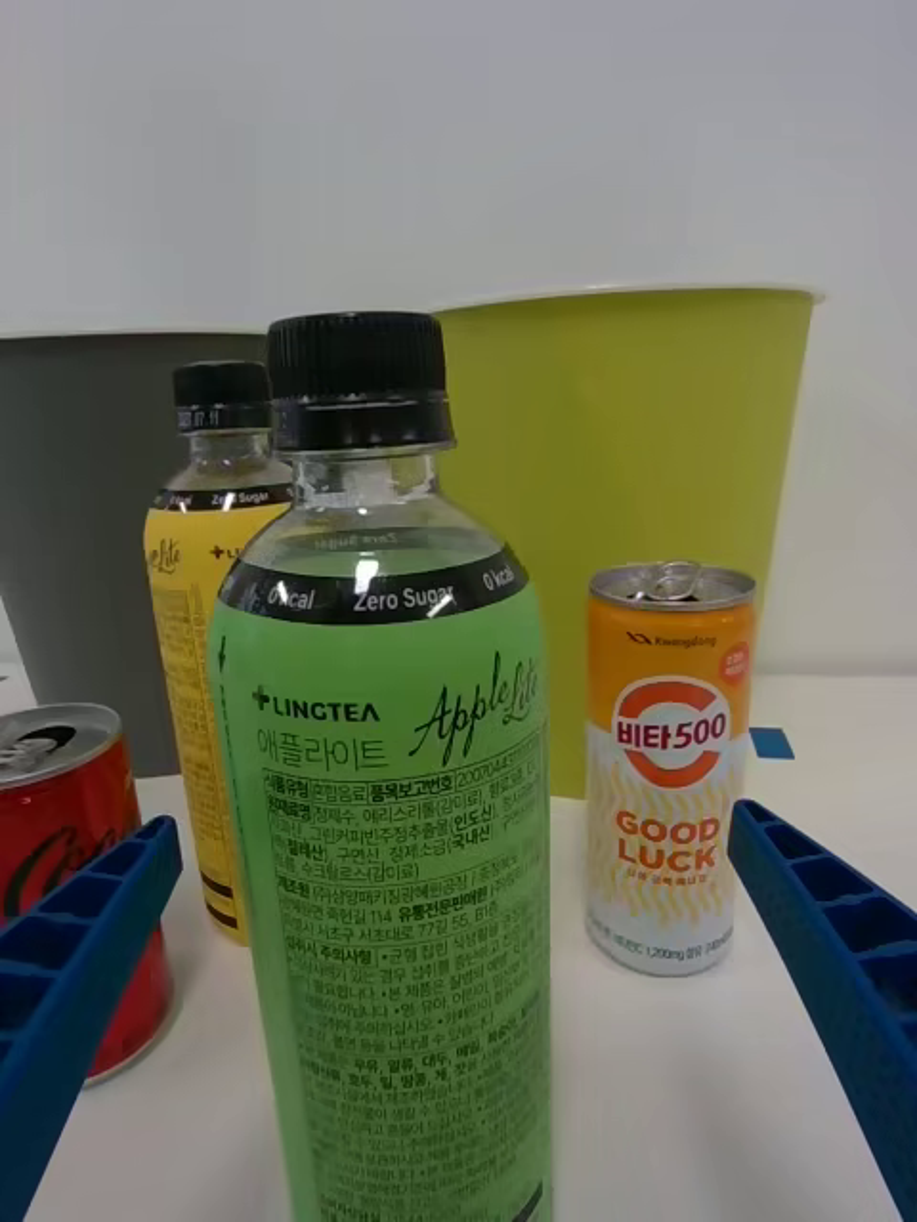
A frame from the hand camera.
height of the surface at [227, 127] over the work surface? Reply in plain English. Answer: The surface at [227, 127] is 0.352 meters above the work surface.
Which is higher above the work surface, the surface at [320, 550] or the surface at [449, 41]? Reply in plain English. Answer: Of the surface at [320, 550] and the surface at [449, 41], the surface at [449, 41] is higher.
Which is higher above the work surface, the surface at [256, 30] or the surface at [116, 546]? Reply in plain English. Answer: The one that's higher is the surface at [256, 30].
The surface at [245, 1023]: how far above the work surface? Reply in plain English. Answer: The surface at [245, 1023] is 0.000 meters above the work surface.
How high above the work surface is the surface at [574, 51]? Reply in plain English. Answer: The surface at [574, 51] is 0.371 meters above the work surface.
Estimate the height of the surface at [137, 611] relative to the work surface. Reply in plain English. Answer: Relative to the work surface, the height of the surface at [137, 611] is 0.097 meters.
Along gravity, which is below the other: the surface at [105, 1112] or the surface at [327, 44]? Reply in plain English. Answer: Of the surface at [105, 1112] and the surface at [327, 44], the surface at [105, 1112] is lower.
